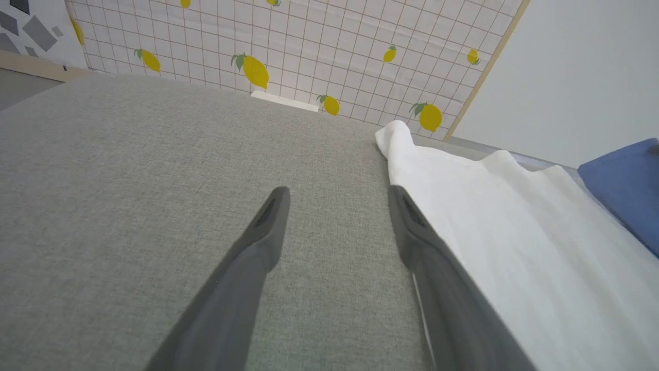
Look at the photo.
- How much greater is the camera distance to the surface at <564, 158> than to the surface at <212, 221>? Use a full sentence.
- The surface at <564, 158> is more remote from the camera than the surface at <212, 221> by 93.2 centimeters.
- From the camera's viewpoint, is the surface at <498, 119> closer in than the surface at <248, 79>? (yes/no)
- No.
- How far from the camera would you say the surface at <276, 24> is? Use a full sentence.
- The distance between the lens and the surface at <276, 24> is 70.4 centimeters.
